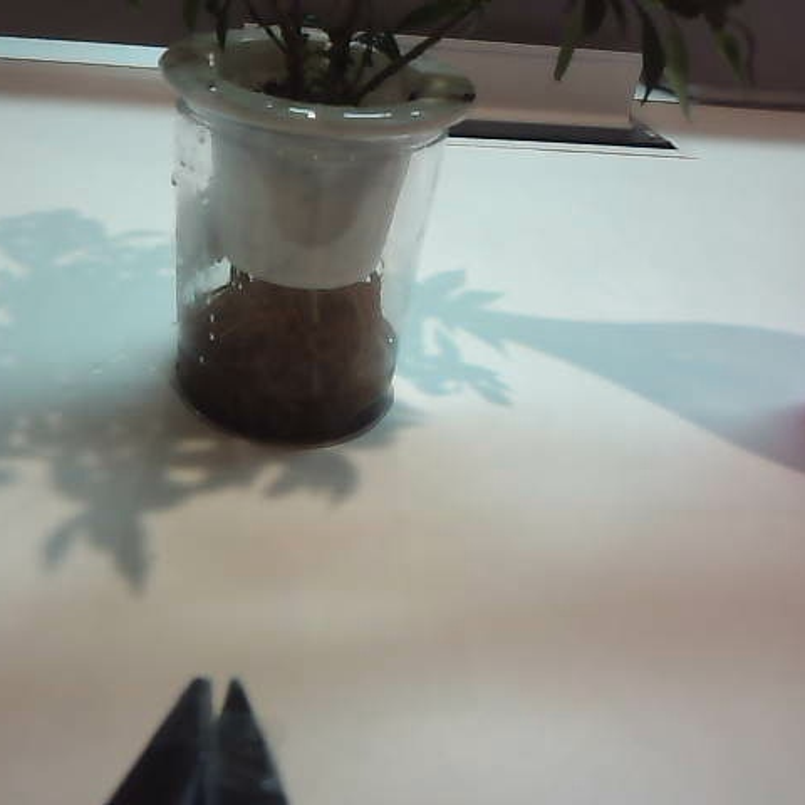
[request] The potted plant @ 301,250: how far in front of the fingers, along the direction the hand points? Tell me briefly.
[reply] 0.205 m forward.
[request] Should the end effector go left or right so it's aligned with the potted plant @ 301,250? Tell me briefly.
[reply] My answer: right.
